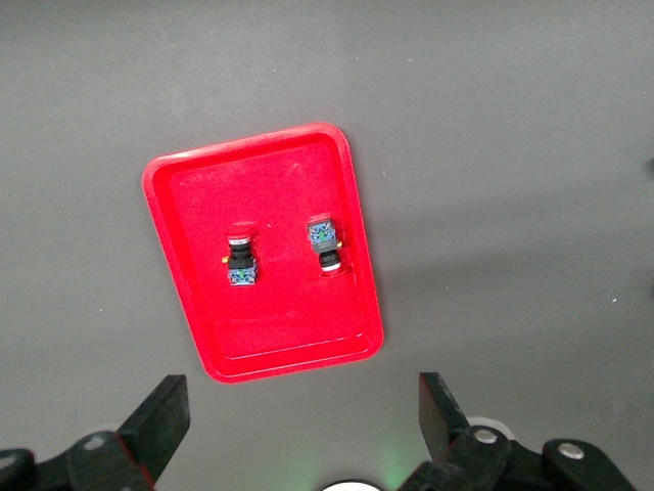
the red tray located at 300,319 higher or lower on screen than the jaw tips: higher
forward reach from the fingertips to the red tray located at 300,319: 415 mm
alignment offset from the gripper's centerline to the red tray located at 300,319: left by 33 mm / down by 77 mm
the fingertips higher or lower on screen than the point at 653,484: higher
